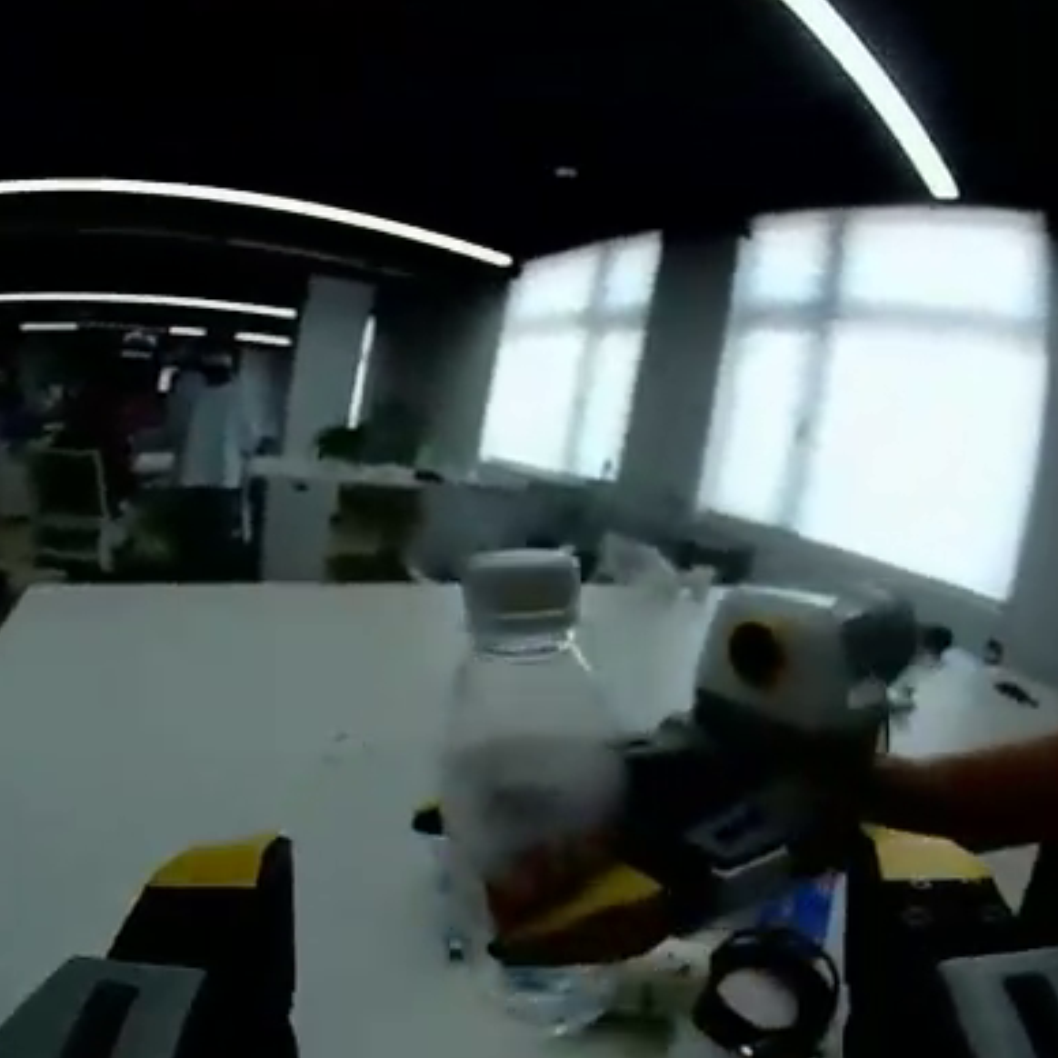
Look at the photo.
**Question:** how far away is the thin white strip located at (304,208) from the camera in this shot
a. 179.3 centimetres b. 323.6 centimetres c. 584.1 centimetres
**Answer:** b. 323.6 centimetres

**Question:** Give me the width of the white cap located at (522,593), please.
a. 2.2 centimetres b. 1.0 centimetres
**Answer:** a. 2.2 centimetres

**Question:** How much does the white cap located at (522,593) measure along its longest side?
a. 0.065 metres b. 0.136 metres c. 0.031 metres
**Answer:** c. 0.031 metres

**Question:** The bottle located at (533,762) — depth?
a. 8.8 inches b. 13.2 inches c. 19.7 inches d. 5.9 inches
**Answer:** d. 5.9 inches

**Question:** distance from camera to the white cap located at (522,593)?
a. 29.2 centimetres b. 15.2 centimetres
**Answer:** b. 15.2 centimetres

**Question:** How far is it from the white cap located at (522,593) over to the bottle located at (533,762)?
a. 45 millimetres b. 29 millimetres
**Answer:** a. 45 millimetres

